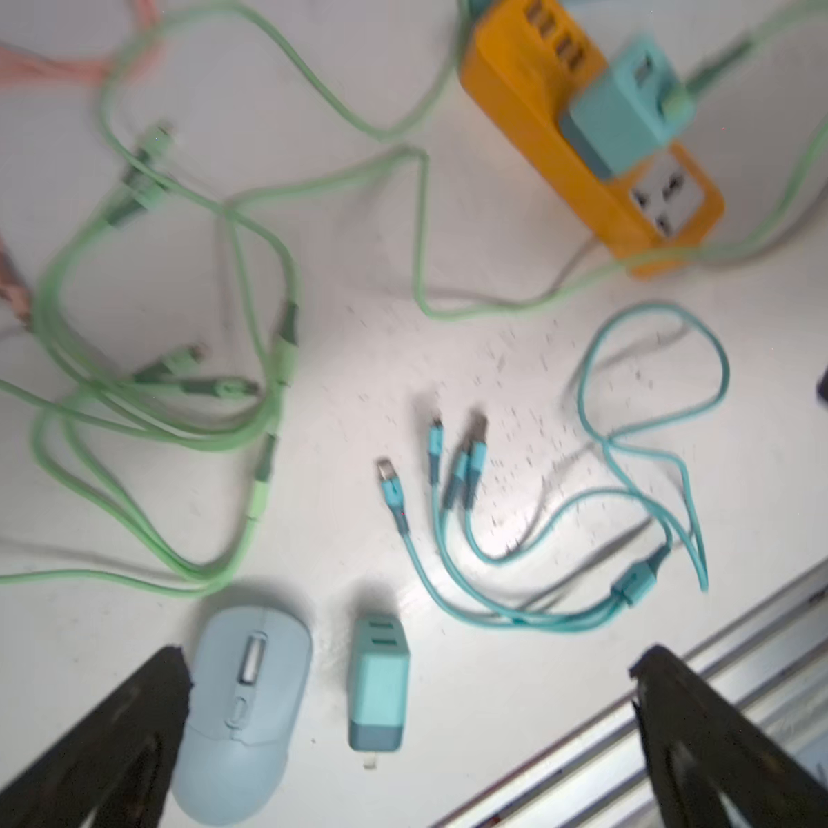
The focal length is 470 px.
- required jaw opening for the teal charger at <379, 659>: 2.8 centimeters
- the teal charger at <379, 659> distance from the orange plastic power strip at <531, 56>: 29.5 centimeters
